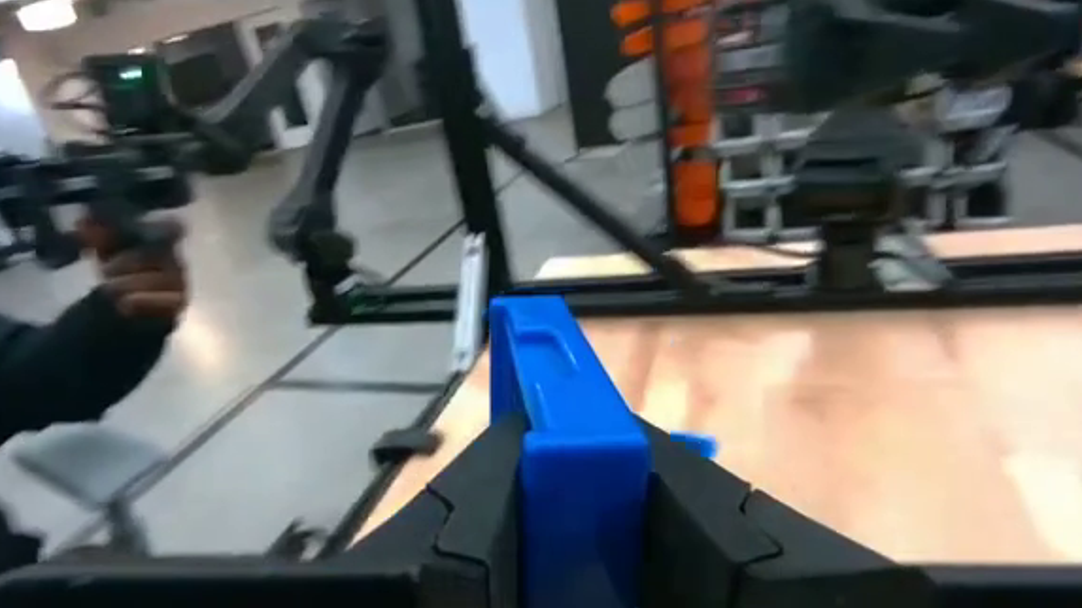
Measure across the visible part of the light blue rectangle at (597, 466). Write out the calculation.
Real size ≈ 1.8 cm
Endpoints: (520, 477), (651, 459)
Size in pixels = √((651 − 520)² + (477 − 459)²) = 132 px
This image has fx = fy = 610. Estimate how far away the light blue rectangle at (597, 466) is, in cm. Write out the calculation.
Distance from the camera = focal length × real size ÷ size in pixels = 610 × 1.8 ÷ 132 = 8.3 cm
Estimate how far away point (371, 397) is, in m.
2.307
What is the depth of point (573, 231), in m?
3.002
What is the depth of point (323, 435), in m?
2.140
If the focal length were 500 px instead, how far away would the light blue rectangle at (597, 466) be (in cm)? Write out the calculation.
Distance from the camera = focal length × real size ÷ size in pixels = 500 × 1.8 ÷ 132 = 6.8 cm
